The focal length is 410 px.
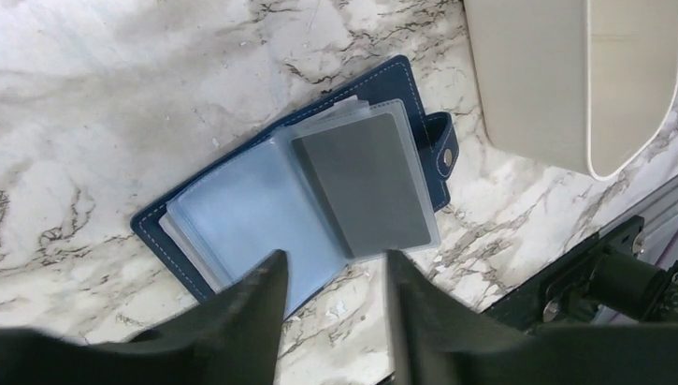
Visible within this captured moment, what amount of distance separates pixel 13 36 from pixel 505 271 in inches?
14.36

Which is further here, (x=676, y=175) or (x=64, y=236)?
(x=676, y=175)

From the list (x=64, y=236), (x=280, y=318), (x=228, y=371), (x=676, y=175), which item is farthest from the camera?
(x=676, y=175)

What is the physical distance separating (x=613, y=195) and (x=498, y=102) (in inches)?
10.71

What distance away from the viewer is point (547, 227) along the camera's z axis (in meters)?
0.377

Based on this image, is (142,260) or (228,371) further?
(142,260)

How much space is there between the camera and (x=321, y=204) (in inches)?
8.80

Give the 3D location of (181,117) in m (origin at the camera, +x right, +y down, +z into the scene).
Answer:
(-0.070, -0.033, 0.184)

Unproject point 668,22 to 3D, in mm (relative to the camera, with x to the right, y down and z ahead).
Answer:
(204, -105, 242)

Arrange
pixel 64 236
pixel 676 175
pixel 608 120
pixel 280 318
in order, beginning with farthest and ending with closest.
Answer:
pixel 676 175, pixel 608 120, pixel 64 236, pixel 280 318

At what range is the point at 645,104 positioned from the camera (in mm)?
267

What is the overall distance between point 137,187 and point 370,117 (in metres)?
0.110

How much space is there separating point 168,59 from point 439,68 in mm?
157

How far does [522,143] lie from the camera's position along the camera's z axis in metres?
0.264

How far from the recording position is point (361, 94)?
0.692ft

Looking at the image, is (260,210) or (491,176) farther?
(491,176)

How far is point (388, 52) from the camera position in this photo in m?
0.230

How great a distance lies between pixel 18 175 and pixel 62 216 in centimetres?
2.2

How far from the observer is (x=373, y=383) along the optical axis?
31.0cm

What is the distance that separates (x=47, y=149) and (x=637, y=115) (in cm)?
33.9

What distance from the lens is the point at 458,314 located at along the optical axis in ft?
0.277

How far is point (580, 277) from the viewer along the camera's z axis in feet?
1.415

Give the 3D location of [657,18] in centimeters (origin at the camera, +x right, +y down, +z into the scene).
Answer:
(20.0, -10.9, 24.5)
